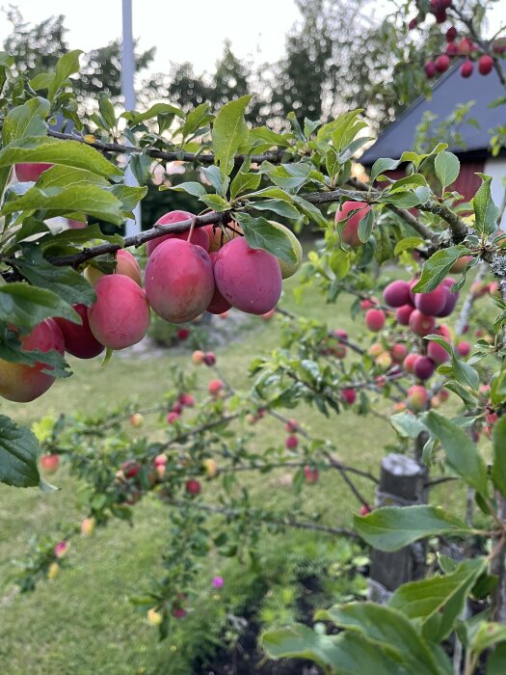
Please work out how wide the wooden fence post is.
(A) 0.039 m (B) 0.018 m (C) 0.181 m (D) 0.084 m
D

Depth reading at the wooden fence post?
(A) 0.512 m (B) 0.365 m (C) 1.008 m (D) 0.718 m
C

